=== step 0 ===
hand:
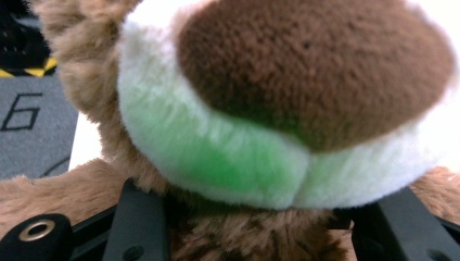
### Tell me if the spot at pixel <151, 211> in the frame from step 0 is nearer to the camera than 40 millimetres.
nope

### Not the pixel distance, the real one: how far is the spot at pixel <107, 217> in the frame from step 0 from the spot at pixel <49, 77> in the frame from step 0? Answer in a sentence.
Between the spot at pixel <107, 217> in the frame from step 0 and the spot at pixel <49, 77> in the frame from step 0, the distance is 1374 millimetres.

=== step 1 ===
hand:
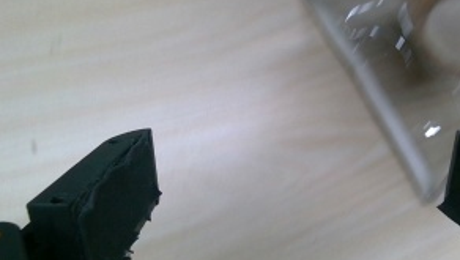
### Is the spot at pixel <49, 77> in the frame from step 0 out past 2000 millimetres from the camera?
nope

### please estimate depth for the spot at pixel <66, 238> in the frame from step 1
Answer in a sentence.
The spot at pixel <66, 238> in the frame from step 1 sits 65 millimetres from the camera.

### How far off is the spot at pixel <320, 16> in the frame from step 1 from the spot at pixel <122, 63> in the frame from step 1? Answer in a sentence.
The Euclidean distance from the spot at pixel <122, 63> in the frame from step 1 to the spot at pixel <320, 16> in the frame from step 1 measures 160 millimetres.

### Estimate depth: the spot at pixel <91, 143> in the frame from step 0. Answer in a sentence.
The z-distance from the camera to the spot at pixel <91, 143> in the frame from step 0 is 268 millimetres.

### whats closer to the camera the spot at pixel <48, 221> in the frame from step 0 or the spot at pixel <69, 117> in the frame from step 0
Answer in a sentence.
Checking the spot at pixel <48, 221> in the frame from step 0 against the spot at pixel <69, 117> in the frame from step 0, the one with less depth is the spot at pixel <48, 221> in the frame from step 0.

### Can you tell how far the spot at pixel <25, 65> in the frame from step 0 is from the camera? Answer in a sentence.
The spot at pixel <25, 65> in the frame from step 0 sits 1140 millimetres from the camera.

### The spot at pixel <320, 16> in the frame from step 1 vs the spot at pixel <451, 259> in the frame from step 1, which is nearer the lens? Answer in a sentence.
Between the spot at pixel <320, 16> in the frame from step 1 and the spot at pixel <451, 259> in the frame from step 1, the one closer to the camera is the spot at pixel <451, 259> in the frame from step 1.

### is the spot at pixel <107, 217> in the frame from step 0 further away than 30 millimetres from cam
yep

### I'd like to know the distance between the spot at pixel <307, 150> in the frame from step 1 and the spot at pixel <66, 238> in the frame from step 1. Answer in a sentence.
The distance of the spot at pixel <307, 150> in the frame from step 1 from the spot at pixel <66, 238> in the frame from step 1 is about 174 millimetres.

